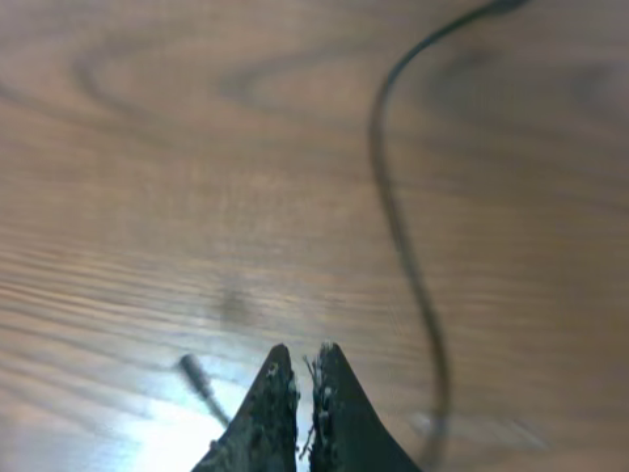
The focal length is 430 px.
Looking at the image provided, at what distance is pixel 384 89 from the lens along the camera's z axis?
282 millimetres

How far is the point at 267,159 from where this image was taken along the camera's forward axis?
283 mm

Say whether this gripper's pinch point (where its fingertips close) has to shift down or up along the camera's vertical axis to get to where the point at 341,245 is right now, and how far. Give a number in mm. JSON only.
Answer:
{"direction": "up", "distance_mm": 28}

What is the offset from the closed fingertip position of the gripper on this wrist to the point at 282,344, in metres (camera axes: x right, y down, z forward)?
(-0.018, 0.037, 0.184)

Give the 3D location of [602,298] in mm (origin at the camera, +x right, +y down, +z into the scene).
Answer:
(182, 39, 273)

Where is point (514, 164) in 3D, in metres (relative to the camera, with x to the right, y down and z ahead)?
(0.129, -0.046, 0.278)

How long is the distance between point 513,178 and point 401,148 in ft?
0.242

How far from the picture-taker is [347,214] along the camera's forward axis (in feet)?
0.920

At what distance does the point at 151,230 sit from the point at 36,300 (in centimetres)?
9.6

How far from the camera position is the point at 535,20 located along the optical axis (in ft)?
0.916

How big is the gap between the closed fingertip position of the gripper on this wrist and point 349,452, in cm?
3.8

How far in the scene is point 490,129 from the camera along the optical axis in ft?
0.914

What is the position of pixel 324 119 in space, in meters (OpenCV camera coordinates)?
(0.006, -0.077, 0.283)

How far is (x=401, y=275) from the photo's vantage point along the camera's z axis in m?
0.278

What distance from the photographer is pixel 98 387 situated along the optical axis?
0.283 metres

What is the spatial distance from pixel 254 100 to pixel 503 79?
16.4cm

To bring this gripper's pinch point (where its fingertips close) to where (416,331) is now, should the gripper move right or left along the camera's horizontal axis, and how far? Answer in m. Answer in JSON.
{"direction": "right", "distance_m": 0.069}

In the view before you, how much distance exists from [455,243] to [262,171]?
134 mm

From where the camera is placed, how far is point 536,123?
27.8cm

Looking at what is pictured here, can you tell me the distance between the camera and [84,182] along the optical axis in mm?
287

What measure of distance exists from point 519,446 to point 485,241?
13.1 cm

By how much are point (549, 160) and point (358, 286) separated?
0.483 feet
